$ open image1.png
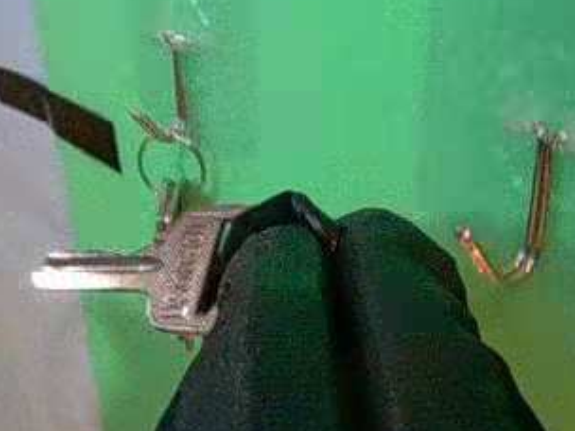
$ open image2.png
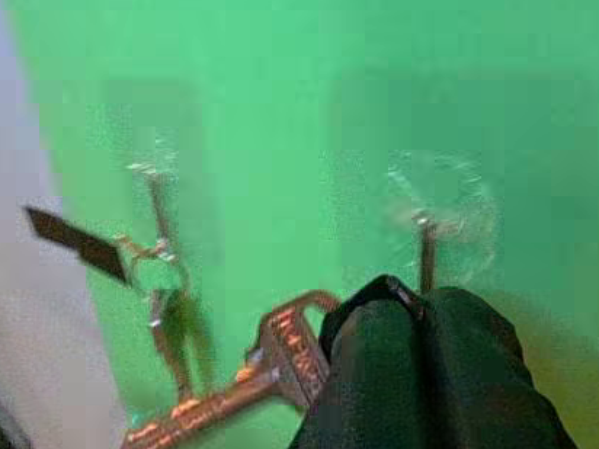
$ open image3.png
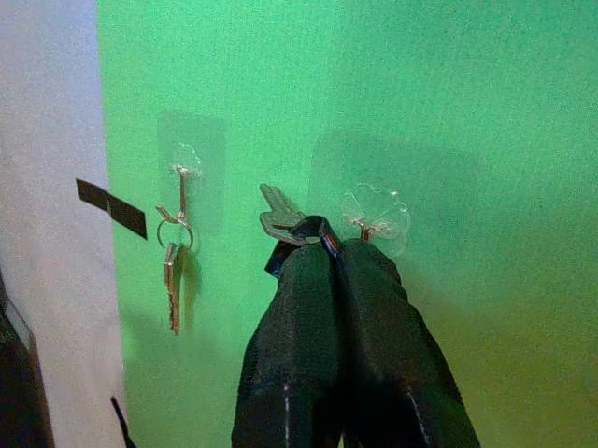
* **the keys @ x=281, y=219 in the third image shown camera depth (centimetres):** 12.8
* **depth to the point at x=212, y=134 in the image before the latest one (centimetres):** 15.2
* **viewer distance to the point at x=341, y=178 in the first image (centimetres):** 15.6
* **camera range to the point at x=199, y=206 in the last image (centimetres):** 17.7
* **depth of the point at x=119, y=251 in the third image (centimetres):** 25.0
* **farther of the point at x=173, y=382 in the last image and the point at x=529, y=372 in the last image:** point at x=173, y=382 in the last image
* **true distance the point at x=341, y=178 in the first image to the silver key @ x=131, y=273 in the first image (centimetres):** 5.2
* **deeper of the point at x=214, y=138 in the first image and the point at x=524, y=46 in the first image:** point at x=214, y=138 in the first image
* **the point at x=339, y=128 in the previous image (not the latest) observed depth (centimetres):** 11.7
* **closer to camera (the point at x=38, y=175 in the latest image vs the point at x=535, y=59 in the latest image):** point at x=535, y=59 in the latest image
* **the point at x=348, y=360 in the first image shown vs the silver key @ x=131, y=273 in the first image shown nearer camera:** point at x=348, y=360 in the first image shown
